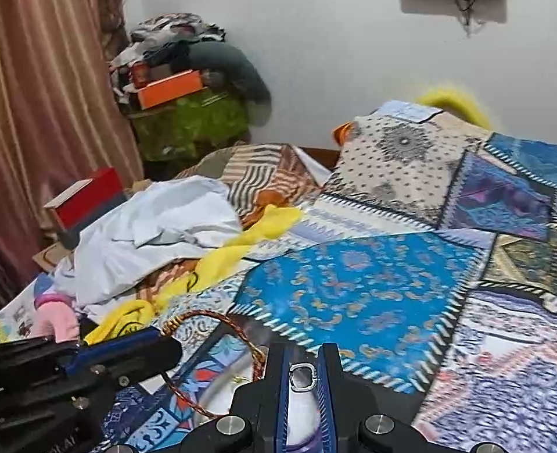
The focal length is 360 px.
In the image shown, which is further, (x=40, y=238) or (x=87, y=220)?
(x=40, y=238)

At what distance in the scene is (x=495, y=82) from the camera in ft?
3.701

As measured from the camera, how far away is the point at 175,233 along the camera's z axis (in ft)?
2.595

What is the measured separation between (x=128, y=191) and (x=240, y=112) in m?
0.769

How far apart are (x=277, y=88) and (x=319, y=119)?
26.3 centimetres

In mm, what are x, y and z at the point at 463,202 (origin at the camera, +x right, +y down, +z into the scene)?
(324, -49, 573)

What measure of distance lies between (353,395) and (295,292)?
278 millimetres

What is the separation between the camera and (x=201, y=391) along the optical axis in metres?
0.296

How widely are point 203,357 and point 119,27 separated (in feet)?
6.964

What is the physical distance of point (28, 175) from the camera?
4.651ft

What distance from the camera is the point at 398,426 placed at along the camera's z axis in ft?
0.235

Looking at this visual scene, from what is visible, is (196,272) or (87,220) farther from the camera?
(87,220)

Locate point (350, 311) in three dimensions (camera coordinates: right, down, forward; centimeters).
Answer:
(7.2, 8.4, 34.7)

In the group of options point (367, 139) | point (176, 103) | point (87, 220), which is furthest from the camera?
point (176, 103)

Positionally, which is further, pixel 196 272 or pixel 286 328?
pixel 196 272

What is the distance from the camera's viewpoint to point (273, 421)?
7.7 cm

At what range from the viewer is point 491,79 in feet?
3.717

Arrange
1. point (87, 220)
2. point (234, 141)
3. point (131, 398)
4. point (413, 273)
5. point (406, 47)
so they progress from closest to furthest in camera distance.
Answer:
point (131, 398) < point (413, 273) < point (87, 220) < point (406, 47) < point (234, 141)

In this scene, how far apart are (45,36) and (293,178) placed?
149.5 centimetres

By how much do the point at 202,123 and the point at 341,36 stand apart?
0.728m

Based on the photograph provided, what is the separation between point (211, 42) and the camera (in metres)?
1.488

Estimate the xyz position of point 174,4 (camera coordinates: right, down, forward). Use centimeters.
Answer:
(-59.7, -127.4, 170.6)

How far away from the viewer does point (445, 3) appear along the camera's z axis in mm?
1066
